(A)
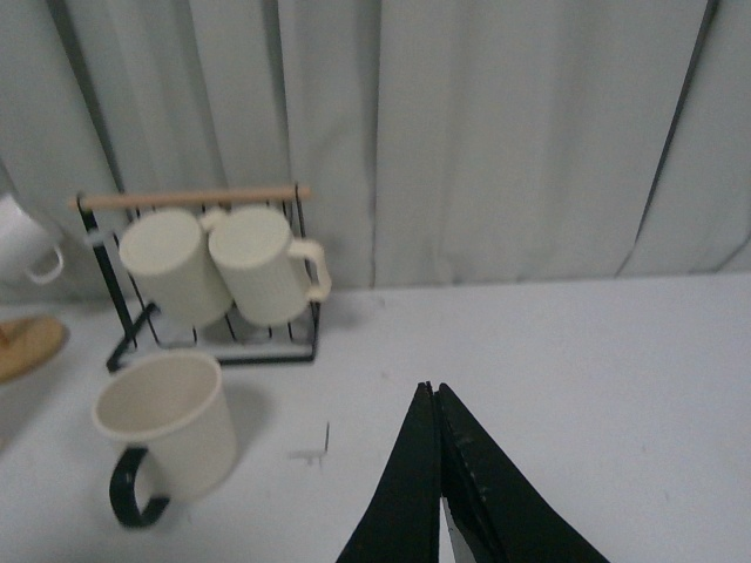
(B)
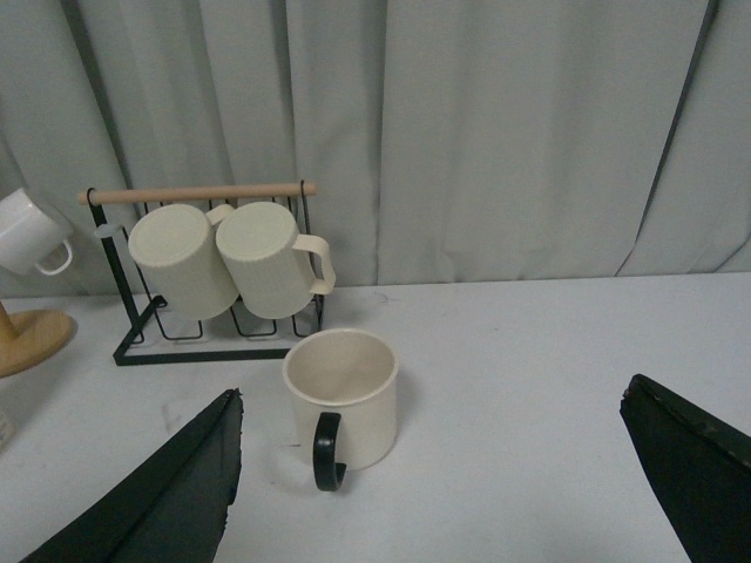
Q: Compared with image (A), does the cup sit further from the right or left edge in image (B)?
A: Left
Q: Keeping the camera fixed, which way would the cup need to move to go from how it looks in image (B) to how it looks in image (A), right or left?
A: Left
